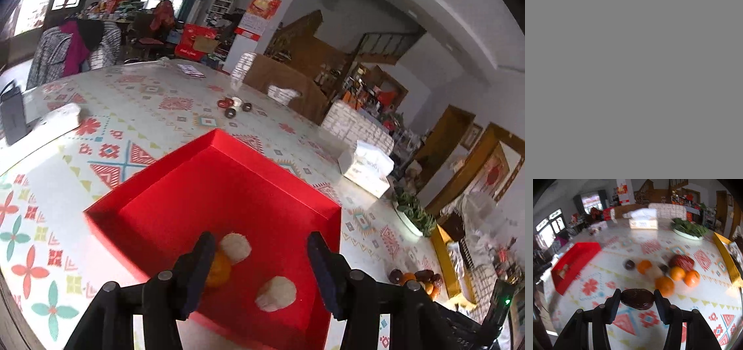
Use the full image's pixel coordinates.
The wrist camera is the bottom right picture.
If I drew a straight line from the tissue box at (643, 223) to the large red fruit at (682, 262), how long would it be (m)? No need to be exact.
0.31 m
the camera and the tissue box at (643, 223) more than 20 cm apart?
yes
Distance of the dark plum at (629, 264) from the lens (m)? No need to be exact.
0.19 m
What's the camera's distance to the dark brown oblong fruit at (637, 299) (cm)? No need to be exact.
10 cm
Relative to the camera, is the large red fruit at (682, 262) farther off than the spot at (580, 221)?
no
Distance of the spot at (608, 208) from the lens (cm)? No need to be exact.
205 cm
